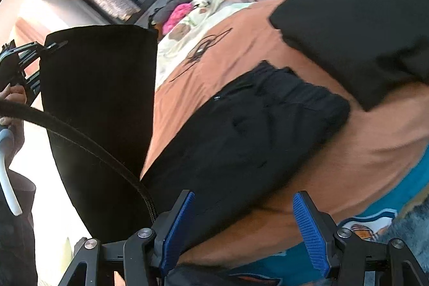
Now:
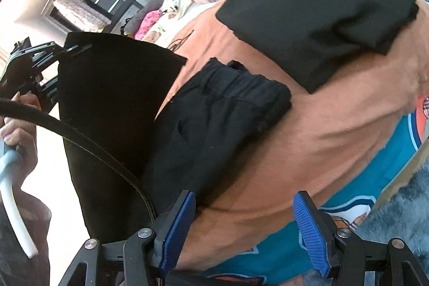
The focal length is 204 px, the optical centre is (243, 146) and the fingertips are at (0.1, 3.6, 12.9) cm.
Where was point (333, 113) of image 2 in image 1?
[384, 132]
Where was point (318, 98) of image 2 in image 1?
[372, 116]
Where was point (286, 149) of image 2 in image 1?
[342, 159]
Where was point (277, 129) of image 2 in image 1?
[334, 140]
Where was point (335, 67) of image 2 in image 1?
[387, 91]
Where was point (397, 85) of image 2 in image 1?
out of view
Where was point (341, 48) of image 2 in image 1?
[397, 75]
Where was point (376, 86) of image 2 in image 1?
[420, 112]
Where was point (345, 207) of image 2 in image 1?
[373, 217]
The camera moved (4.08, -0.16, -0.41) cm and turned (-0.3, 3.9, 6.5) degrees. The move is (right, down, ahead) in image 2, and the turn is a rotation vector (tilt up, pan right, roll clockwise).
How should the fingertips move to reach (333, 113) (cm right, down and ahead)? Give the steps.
Same point in image 1: (384, 132)
Lens distortion: too large to triangulate
Depth by eye ≈ 19.9 cm
Right of the camera ≈ 9.6 cm
Down from the camera ≈ -3.4 cm
From the fingertips = (right, down, depth) - fingertips = (9.6, -3.4, 19.9) - (0.1, 3.6, 12.9) = (9.5, -7.0, 7.0) cm
Is that point where the fingertips would close? no
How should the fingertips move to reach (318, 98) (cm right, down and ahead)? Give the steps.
Same point in image 1: (372, 116)
Lens distortion: too large to triangulate
Depth by eye ≈ 21.3 cm
Right of the camera ≈ 8.4 cm
Down from the camera ≈ -5.3 cm
From the fingertips = (right, down, depth) - fingertips = (8.4, -5.3, 21.3) - (0.1, 3.6, 12.9) = (8.3, -8.9, 8.4) cm
Is that point where the fingertips would close? no
